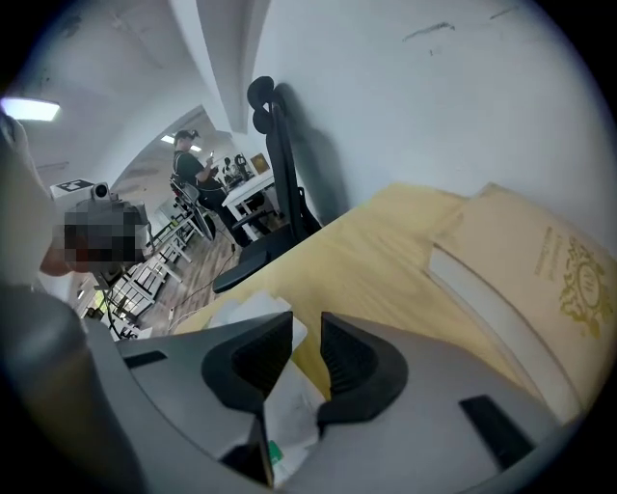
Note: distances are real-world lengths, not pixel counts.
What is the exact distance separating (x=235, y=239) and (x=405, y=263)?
6.794 feet

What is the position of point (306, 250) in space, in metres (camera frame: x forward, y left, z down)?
(0.250, 0.004, 0.012)

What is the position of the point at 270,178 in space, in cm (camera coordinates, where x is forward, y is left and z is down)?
(121.7, 33.9, -58.6)

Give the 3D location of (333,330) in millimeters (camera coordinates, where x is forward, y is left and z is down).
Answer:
(85, -16, 56)

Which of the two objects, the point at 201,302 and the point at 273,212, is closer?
the point at 201,302

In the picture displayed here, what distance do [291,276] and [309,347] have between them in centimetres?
10.8

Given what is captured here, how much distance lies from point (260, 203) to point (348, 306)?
2515 millimetres

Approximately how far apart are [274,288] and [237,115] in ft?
6.097

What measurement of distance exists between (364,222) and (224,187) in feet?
6.192

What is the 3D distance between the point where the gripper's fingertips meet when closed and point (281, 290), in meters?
0.105

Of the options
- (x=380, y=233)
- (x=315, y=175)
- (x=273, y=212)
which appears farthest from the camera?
(x=273, y=212)

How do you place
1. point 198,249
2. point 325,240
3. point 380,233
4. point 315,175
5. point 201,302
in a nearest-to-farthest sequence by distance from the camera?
point 380,233
point 325,240
point 315,175
point 201,302
point 198,249

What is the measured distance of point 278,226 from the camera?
2.249m

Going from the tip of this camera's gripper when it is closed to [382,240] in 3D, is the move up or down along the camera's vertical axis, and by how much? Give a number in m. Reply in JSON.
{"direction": "up", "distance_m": 0.057}

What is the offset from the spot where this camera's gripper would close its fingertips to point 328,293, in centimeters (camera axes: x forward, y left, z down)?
(6.3, -3.1, 0.7)

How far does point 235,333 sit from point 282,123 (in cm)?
46.3

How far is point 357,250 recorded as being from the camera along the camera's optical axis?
0.199 meters

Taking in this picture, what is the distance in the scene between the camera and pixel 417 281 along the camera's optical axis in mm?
127

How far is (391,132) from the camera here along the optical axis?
216 mm

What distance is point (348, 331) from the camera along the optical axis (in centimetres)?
7.5

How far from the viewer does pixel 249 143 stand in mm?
1827

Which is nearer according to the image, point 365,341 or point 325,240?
point 365,341

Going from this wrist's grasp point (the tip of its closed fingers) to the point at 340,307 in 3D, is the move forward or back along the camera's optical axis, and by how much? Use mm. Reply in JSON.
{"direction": "forward", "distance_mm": 43}

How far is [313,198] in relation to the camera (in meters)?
0.847

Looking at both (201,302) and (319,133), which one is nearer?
(319,133)

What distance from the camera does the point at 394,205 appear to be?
232mm

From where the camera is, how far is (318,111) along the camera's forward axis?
345 millimetres
